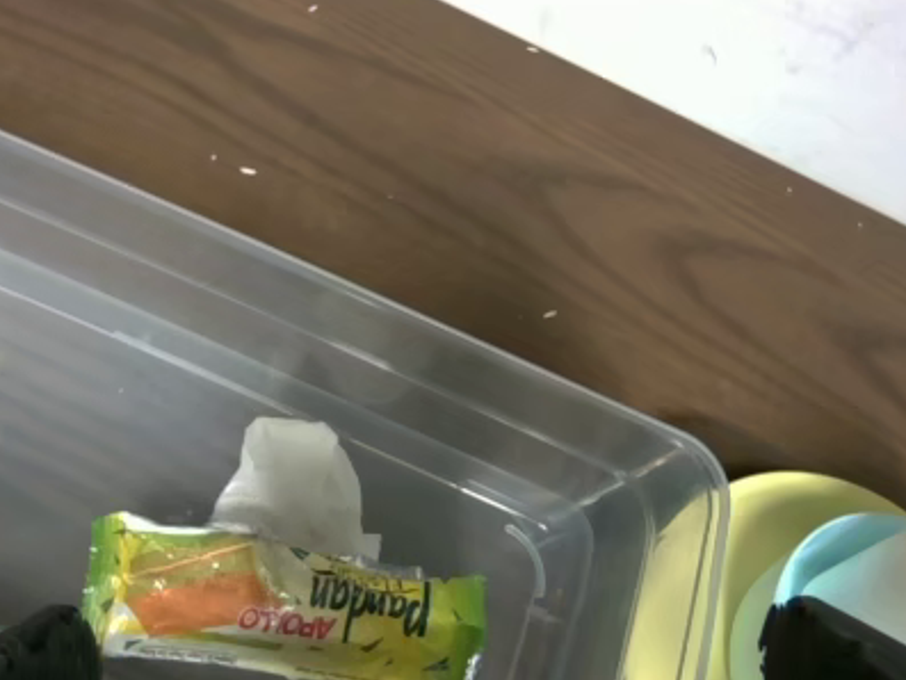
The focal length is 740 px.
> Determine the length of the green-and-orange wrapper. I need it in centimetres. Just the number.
13.1
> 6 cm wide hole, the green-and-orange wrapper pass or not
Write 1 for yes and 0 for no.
1
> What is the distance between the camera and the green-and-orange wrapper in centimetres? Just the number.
24.2
